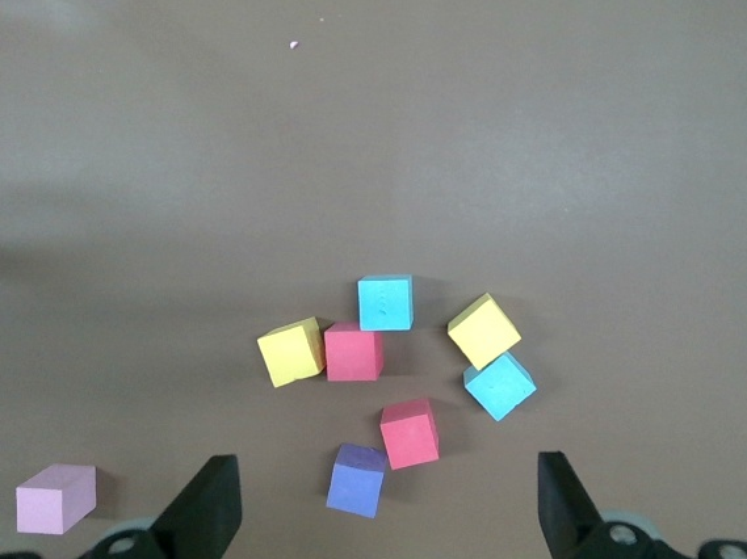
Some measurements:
1. Are you pointing at the yellow foam cube near (482, 331) closely enough that the miss is under 4 centimeters?
No.
2. What's the remaining forward stroke to the blue foam cube near (386, 302) in cm? Just the number.
42.6
3. Side offset from my fingertips to the blue block near (503, 383) in cm? Just the number. Count right as positive.
10.8
4. Determine if the end effector, advanced 80 centimeters along its pointing direction, would still be short of the blue block near (503, 383).
No.
5. side-to-side offset of the blue foam cube near (386, 302) from fingertips
(Unit: cm) Just the number. Use signs: + is right.
-2.8
